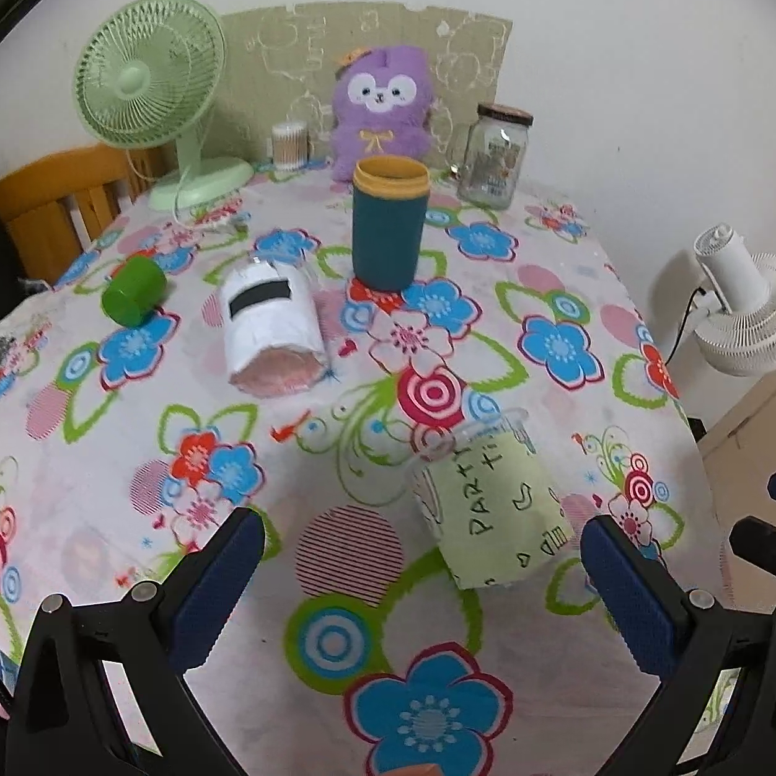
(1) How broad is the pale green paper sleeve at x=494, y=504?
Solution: 5.9 centimeters.
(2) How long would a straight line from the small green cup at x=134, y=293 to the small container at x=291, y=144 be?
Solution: 37.0 centimeters.
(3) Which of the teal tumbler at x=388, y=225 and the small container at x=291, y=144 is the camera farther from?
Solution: The small container.
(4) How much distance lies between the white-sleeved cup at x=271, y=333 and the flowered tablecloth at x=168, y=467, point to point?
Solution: 11.3 centimeters.
